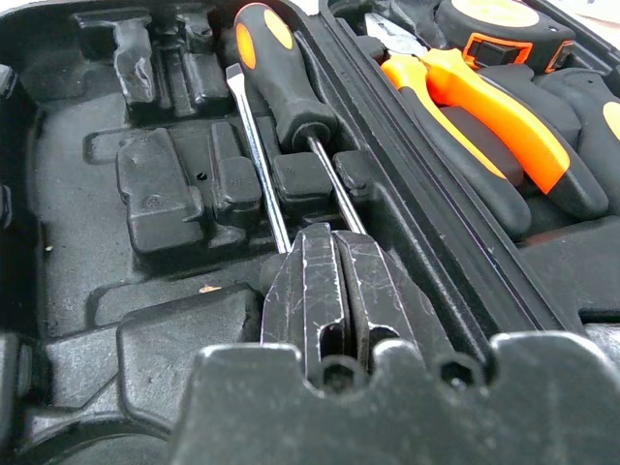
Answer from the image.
Hey, which is nearer the camera, point (279, 38) or point (552, 162)?
Options: point (279, 38) | point (552, 162)
point (552, 162)
Between point (261, 166) and point (110, 85), what's closest to the camera?
Options: point (110, 85) | point (261, 166)
point (261, 166)
What depth would a depth sensor at the camera report for point (593, 212)?
Options: 27 cm | 13 cm | 38 cm | 19 cm
13 cm
Which would the camera see as farther away: point (82, 145) or point (131, 393)?
Options: point (131, 393) | point (82, 145)
point (82, 145)
